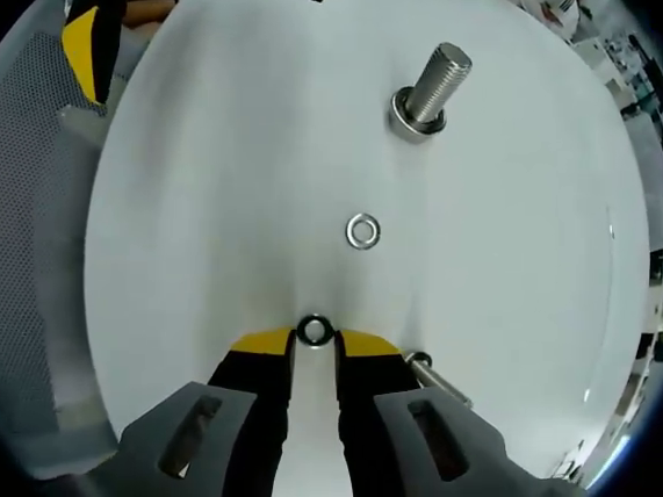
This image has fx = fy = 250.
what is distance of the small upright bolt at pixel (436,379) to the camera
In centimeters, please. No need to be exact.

About 9cm from the camera.

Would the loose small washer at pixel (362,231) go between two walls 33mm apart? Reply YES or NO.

YES

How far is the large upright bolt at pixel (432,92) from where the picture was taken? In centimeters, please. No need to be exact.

The depth is 10cm.

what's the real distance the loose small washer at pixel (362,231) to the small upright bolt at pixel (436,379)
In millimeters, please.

About 90mm apart.

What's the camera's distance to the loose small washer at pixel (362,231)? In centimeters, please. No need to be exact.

Roughly 13cm.

